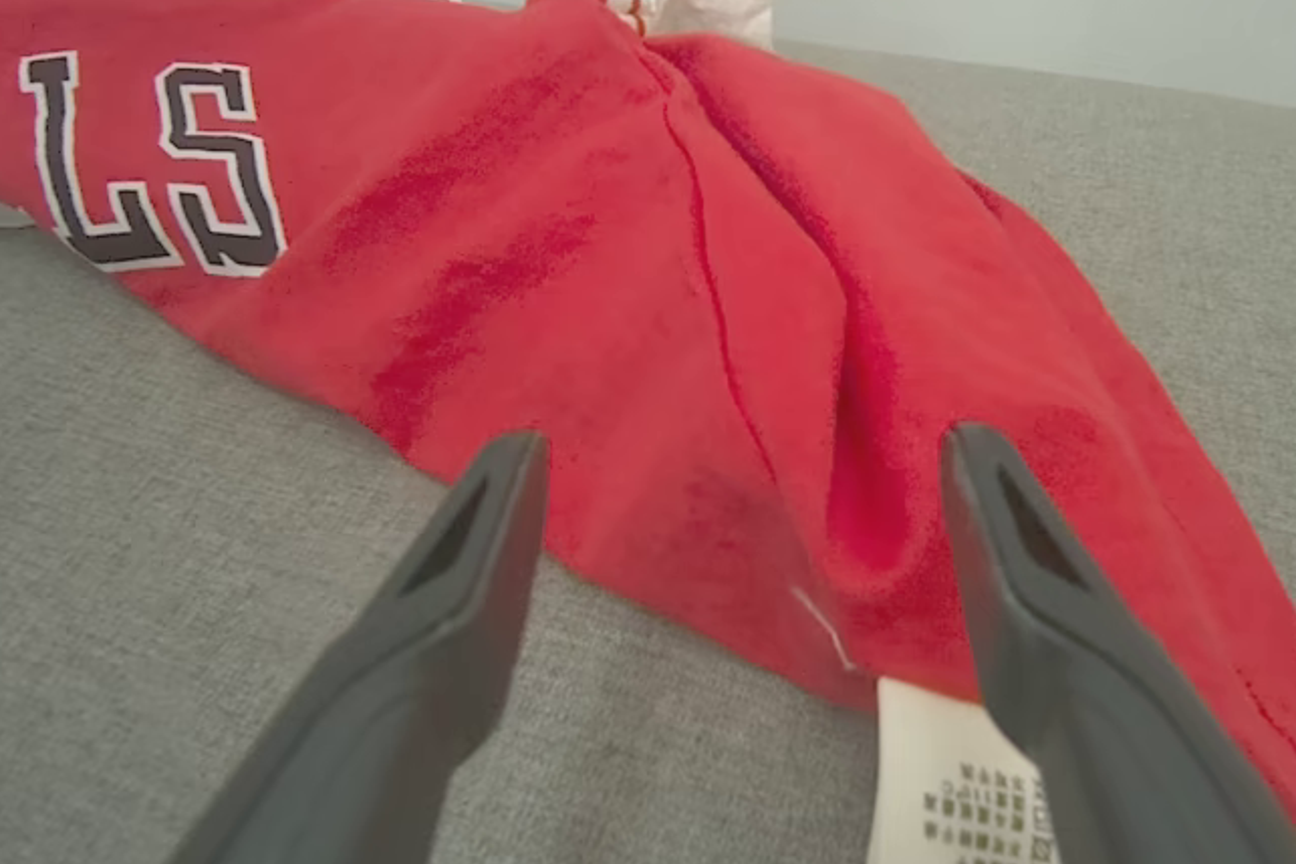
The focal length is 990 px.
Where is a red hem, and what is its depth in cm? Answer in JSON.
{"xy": [776, 520], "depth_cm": 15.4}
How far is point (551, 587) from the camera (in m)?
0.181
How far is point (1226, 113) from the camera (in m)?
0.354
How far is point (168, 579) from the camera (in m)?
0.182
